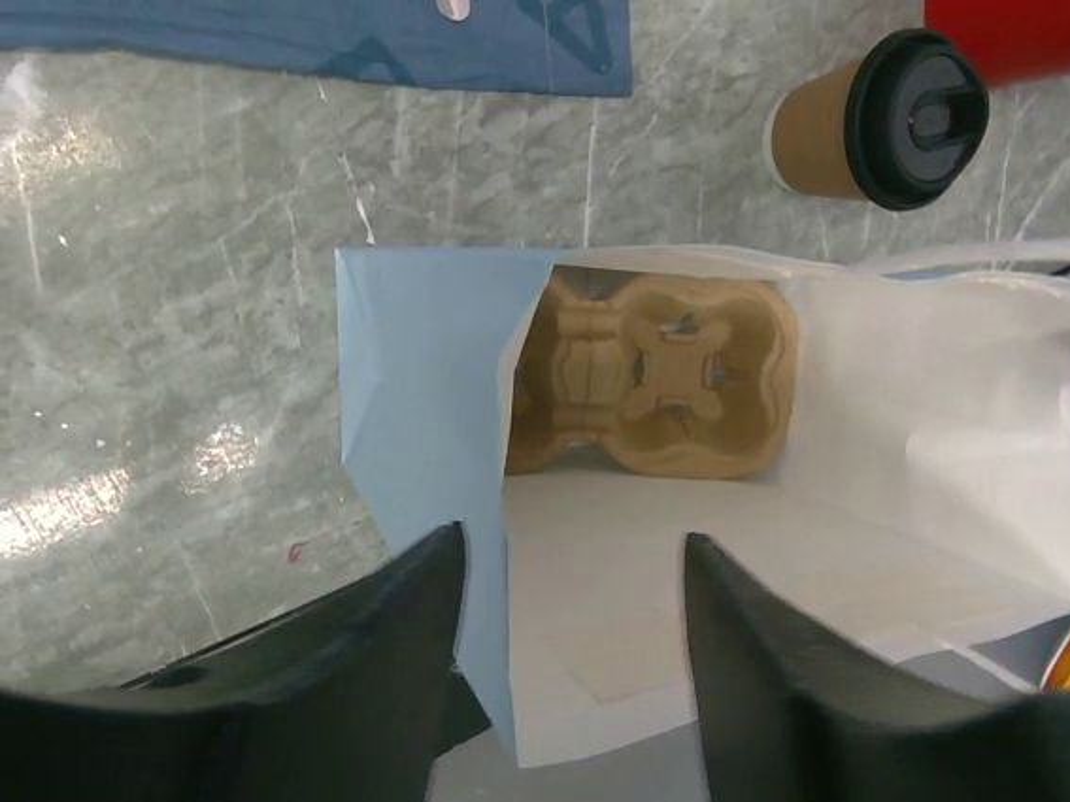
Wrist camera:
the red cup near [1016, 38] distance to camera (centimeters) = 45.6
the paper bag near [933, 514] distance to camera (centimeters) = 30.2
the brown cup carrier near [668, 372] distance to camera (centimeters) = 38.8
